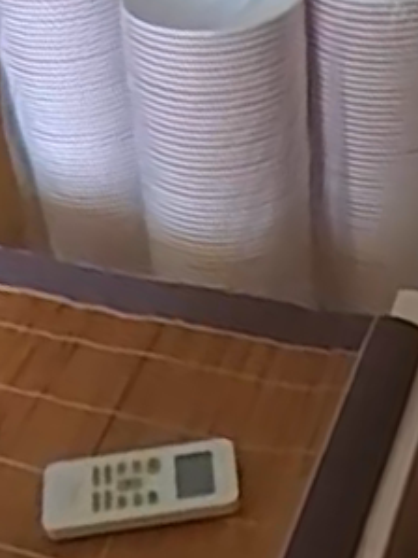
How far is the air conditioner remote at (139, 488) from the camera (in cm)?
77.3
